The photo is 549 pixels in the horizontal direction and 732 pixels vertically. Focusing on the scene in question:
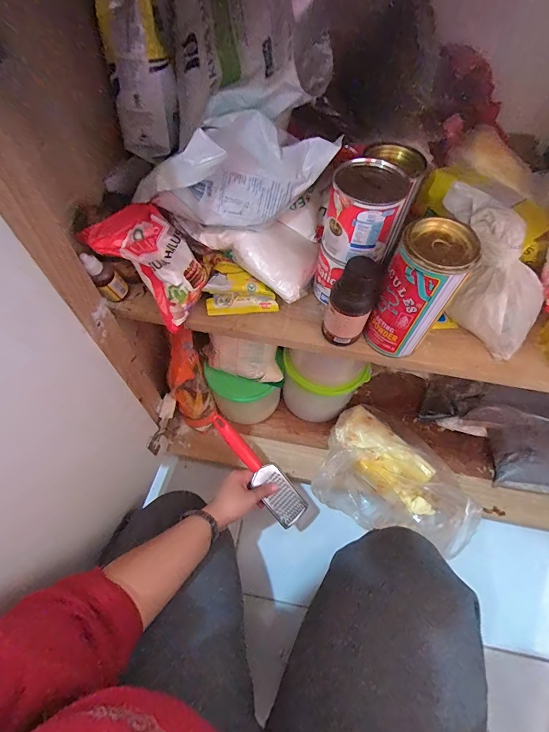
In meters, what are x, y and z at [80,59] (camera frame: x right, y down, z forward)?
(-0.187, -0.294, 0.336)

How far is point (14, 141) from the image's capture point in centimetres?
27.6

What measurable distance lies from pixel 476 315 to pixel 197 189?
33.9cm

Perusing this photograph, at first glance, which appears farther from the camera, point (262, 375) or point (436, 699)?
point (262, 375)

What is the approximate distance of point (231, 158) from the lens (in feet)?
1.10

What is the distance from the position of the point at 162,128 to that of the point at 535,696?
1029mm

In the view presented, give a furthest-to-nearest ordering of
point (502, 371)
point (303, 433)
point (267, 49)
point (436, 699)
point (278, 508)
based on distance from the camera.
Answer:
point (303, 433) > point (278, 508) > point (502, 371) > point (436, 699) > point (267, 49)

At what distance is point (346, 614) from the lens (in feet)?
1.43

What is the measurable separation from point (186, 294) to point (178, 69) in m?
0.23

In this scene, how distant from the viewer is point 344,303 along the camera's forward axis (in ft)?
1.24

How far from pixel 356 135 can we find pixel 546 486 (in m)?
0.72

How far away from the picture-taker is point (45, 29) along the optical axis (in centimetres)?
27.0

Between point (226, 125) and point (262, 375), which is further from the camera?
point (262, 375)

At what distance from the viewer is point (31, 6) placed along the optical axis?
0.24 metres

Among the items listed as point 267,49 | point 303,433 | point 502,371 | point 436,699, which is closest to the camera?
point 267,49

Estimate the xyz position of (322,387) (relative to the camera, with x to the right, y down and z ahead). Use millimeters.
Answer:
(87, 38, 637)

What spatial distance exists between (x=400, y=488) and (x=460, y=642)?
29.2cm

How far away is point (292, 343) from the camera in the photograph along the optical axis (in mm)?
440

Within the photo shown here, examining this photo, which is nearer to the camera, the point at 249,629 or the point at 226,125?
the point at 226,125

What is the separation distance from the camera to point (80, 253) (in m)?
0.37

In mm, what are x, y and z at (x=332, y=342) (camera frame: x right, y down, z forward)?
(70, -29, 426)

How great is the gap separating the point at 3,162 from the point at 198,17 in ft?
0.79

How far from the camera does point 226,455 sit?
0.73m
